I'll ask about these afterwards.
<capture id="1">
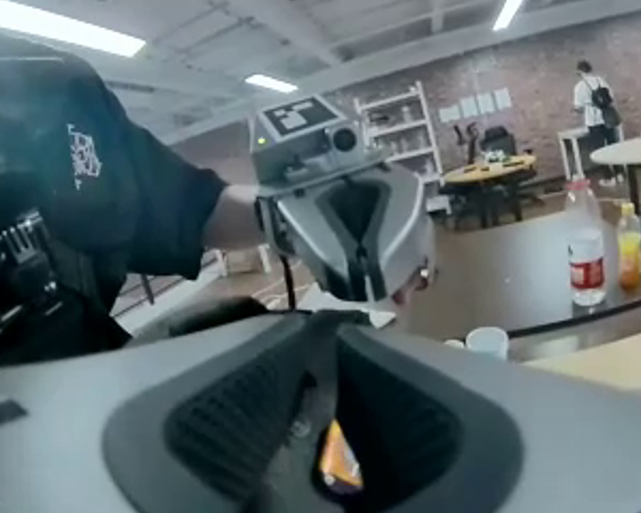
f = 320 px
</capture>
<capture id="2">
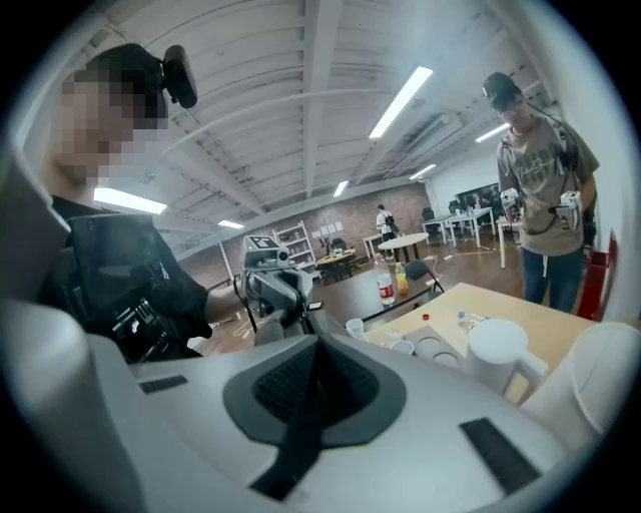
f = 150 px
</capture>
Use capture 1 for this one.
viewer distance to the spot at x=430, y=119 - 4.2 m
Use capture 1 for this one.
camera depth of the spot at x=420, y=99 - 4.2 m
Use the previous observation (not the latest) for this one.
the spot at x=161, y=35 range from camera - 2.7 m
